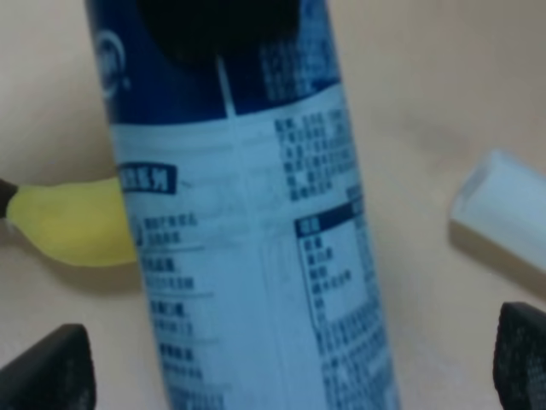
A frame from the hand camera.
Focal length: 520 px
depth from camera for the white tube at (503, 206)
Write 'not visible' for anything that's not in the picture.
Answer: Approximately 28.8 cm
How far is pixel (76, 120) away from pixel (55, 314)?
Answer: Approximately 11.1 cm
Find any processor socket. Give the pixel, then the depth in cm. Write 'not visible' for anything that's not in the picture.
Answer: not visible
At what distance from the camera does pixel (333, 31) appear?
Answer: Approximately 35.3 cm
